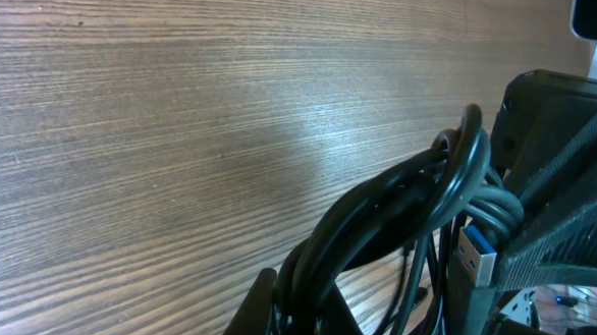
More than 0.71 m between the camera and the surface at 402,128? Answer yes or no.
No
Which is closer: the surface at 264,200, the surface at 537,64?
The surface at 264,200
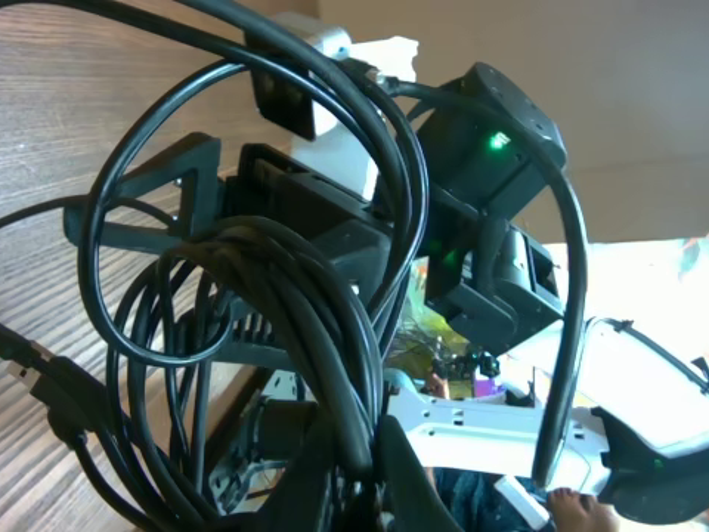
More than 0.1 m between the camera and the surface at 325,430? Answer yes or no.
No
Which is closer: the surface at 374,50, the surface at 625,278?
The surface at 374,50
